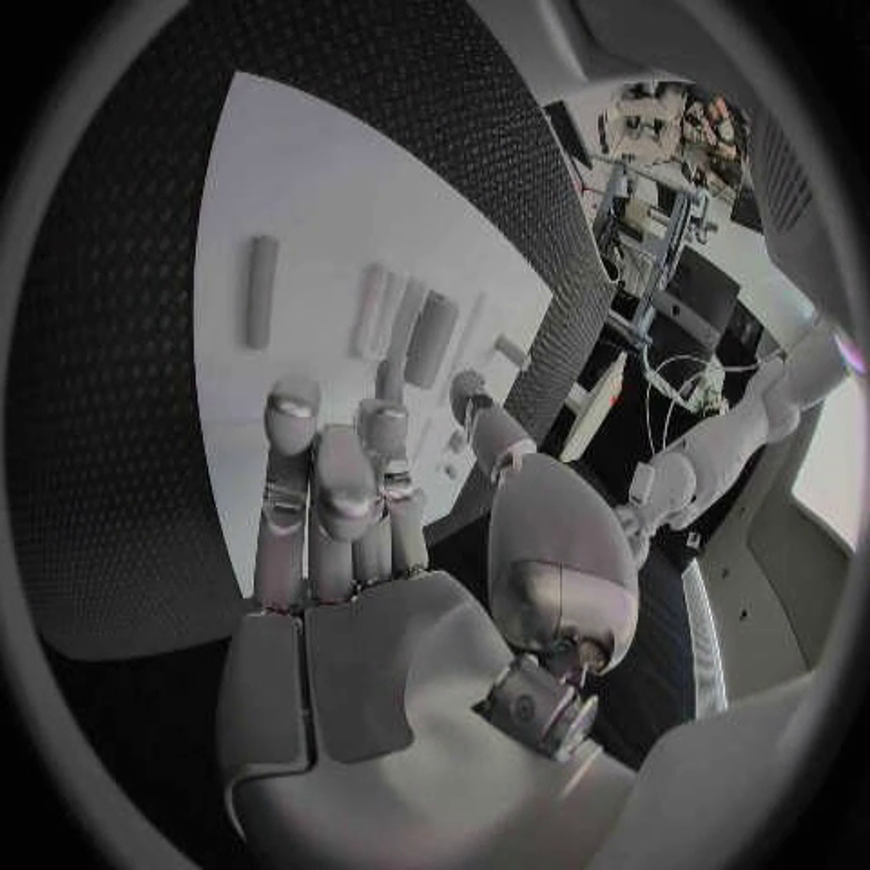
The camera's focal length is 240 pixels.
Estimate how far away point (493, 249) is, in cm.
20.2
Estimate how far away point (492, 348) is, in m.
0.278
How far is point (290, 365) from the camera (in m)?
0.149
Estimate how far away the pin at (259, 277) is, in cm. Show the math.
Actual size: about 5.2 cm
Opposite edges: (253, 349), (264, 235)
Size in the image = sqrt((264 - 253)^2 + (349 - 235)^2) = 115 px
Depth = focal length * actual size / size in the image = 240 * 5.2 / 115 = 10.9 cm
